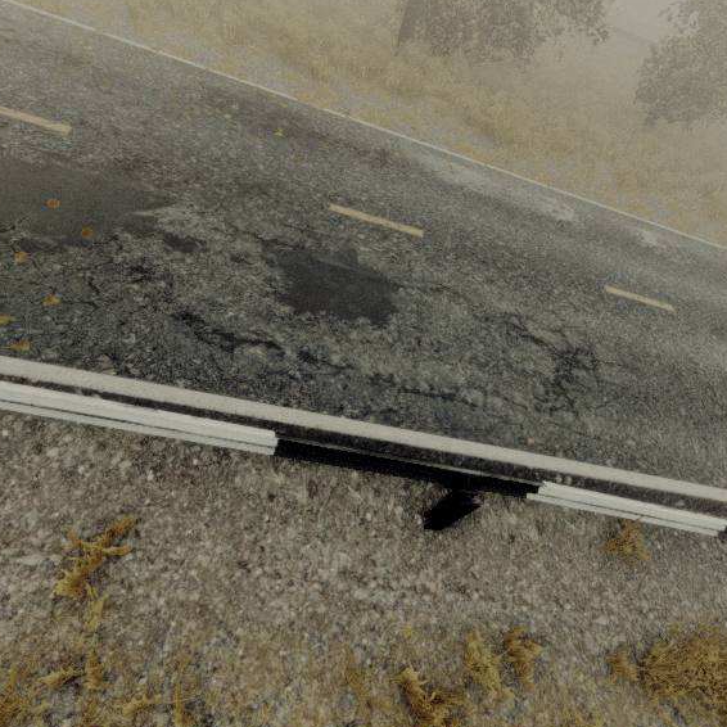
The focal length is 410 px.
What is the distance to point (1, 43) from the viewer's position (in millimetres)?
6486

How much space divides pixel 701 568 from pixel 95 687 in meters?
5.99

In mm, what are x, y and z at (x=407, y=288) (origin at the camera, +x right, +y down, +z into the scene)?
(621, -1032, 5719)

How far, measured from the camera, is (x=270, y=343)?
4.56m

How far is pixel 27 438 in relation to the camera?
3489 mm

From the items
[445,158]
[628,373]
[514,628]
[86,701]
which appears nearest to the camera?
[86,701]

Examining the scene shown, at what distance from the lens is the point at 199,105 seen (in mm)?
7065

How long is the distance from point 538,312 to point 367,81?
8.22 meters

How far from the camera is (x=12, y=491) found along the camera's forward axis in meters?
3.25

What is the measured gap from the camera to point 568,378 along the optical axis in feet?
18.4

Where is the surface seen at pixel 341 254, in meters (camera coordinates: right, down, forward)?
(-0.30, -1.49, 5.73)

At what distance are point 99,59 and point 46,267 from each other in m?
5.03

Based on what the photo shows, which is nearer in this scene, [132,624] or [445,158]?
[132,624]

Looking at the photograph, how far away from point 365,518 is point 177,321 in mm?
2798

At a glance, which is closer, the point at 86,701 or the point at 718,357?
the point at 86,701

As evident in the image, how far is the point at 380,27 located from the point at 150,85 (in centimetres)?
841

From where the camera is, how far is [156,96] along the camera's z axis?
6.82m

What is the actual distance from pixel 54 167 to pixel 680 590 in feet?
28.7

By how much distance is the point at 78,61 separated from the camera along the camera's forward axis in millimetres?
6830

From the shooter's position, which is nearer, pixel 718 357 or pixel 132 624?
pixel 132 624

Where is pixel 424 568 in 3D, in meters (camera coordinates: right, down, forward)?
(0.57, 1.91, 3.77)

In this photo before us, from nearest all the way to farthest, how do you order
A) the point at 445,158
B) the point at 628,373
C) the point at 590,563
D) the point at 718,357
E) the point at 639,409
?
the point at 590,563
the point at 639,409
the point at 628,373
the point at 718,357
the point at 445,158

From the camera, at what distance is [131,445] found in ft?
12.1
